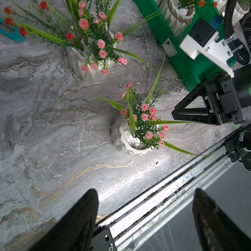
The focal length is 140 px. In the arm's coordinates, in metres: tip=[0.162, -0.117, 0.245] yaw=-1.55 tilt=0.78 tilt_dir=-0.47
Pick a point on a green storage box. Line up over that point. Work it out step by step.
Green storage box: at (183, 62)
Spot straight below the gripper: (100, 164)
Offset right in the picture ≈ 0.200 m
Offset up in the picture ≈ 0.249 m
Picture right, in the arm's axes = (cos(yaw), sin(yaw)) = (cos(-1.55), sin(-1.55)) = (0.021, -1.000)
Picture up, in the arm's axes = (-sin(yaw), cos(yaw)) = (1.000, 0.021)
Move = offset right × picture right + offset up × picture up = 0.200 × (0.021, -1.000) + 0.249 × (1.000, 0.021) = (0.253, -0.195) m
Goal = tip + move = (0.162, -0.117) + (0.253, -0.195) = (0.415, -0.312) m
Distance to move = √(0.253² + (-0.195)²) = 0.319 m
Lined up already (within 0.02 m)? 0.319 ≥ 0.02, so no
